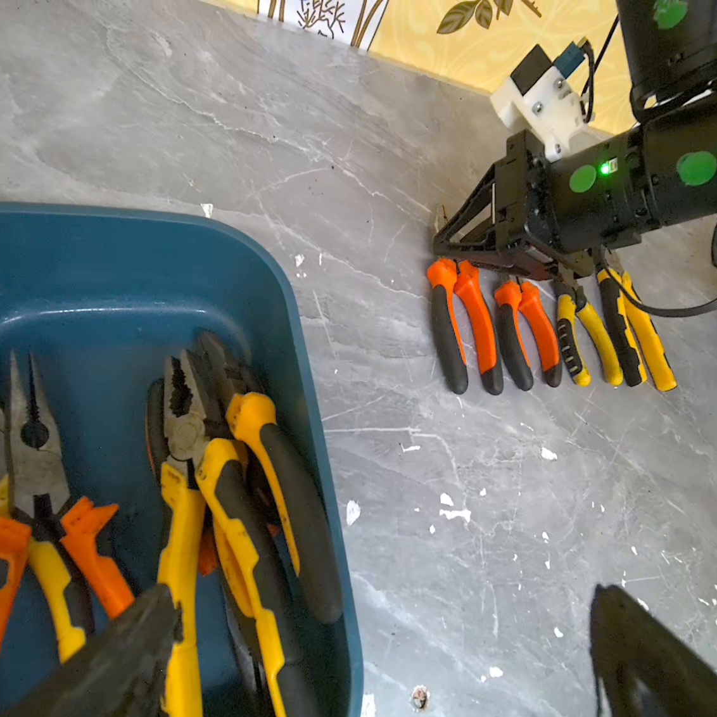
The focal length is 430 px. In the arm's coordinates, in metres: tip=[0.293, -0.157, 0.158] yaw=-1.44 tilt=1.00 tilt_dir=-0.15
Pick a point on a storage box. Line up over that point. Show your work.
Storage box: pixel (82, 290)
Spot straight below the gripper: (293, 604)
Offset right in the picture ~ -0.114 m
Offset up in the picture ~ 0.139 m
Picture right, in the arm's axes = (cos(yaw), sin(yaw)) = (cos(-1.44), sin(-1.44)) = (0.130, -0.991)
Picture up, in the arm's axes = (-sin(yaw), cos(yaw)) = (0.991, 0.130)
Move = offset right * picture right + offset up * picture up = -0.114 * (0.130, -0.991) + 0.139 * (0.991, 0.130) = (0.123, 0.131) m
Target = tip + move = (0.293, -0.157) + (0.123, 0.131) = (0.416, -0.026) m
Length of the move = sqrt(0.123**2 + 0.131**2) = 0.180 m
Lined up already (within 0.02 m)? 0.180 >= 0.02, so no
